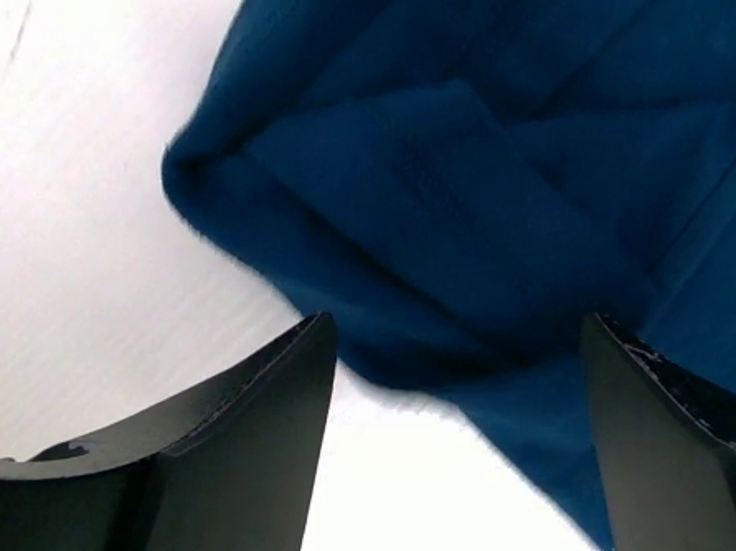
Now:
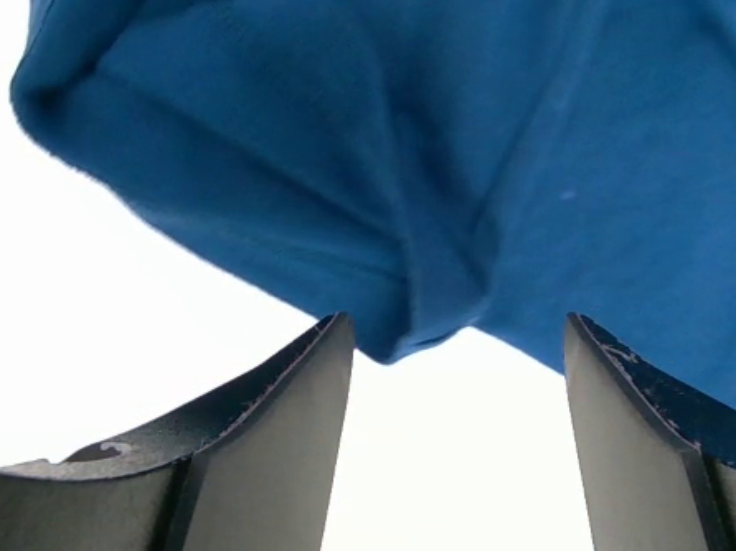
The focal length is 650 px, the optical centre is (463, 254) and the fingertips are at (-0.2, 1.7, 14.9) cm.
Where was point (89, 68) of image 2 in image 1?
[235, 148]
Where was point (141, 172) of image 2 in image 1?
[264, 252]
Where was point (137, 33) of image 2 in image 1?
[285, 123]
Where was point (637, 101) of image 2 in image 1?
out of view
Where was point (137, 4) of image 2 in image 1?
[292, 100]
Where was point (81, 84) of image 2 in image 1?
[225, 162]
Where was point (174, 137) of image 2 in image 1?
[298, 225]
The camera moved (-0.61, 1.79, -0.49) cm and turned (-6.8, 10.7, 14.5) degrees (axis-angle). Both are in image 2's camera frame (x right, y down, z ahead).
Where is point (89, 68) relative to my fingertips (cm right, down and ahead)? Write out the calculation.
Same point in image 1: (235, 148)
Lens distortion: small
Without the rotation = (235, 148) rotated by (6.8, -10.7, -14.5) degrees = (48, 138)
Disparity in y = 138 - 68 = 70 px
Pixels from centre = 138 - 254 = -116 px
Depth = (focal length × move down - pixels from centre × move ahead) / disparity = (650 × 1.79 - (-116) × (-0.49)) / 70 = (1163.5 - 56.84) / 70 = 1106.66 / 70 = 15.8 cm
Right of the camera = (x - centre x) × depth / focal length = (89 - 463) × 15.8 / 650 = -9.1 cm
Down from the camera = (y - centre y) × depth / focal length = (68 - 254) × 15.8 / 650 = -4.5 cm
From the fingertips = (right, down, depth) - fingertips = (-9.1, -4.5, 15.8) - (-0.2, 1.7, 14.9) = (-8.9, -6.2, 0.9) cm
Between the fingers? no
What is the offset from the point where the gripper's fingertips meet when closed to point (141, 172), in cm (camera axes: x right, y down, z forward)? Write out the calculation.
Same point in image 1: (264, 252)
Lens distortion: small
Without the rotation = (264, 252) rotated by (6.8, -10.7, -14.5) degrees = (118, 242)
Disparity in y = 242 - 172 = 70 px
Pixels from centre = 242 - 254 = -12 px
Depth = (focal length × move down - pixels from centre × move ahead) / disparity = (650 × 1.79 - (-12) × (-0.49)) / 70 = (1163.5 - 5.88) / 70 = 1157.62 / 70 = 16.5 cm
Right of the camera = (x - centre x) × depth / focal length = (141 - 463) × 16.5 / 650 = -8.2 cm
Down from the camera = (y - centre y) × depth / focal length = (172 - 254) × 16.5 / 650 = -2.1 cm
From the fingertips = (right, down, depth) - fingertips = (-8.2, -2.1, 16.5) - (-0.2, 1.7, 14.9) = (-8.0, -3.8, 1.6) cm
Between the fingers? no
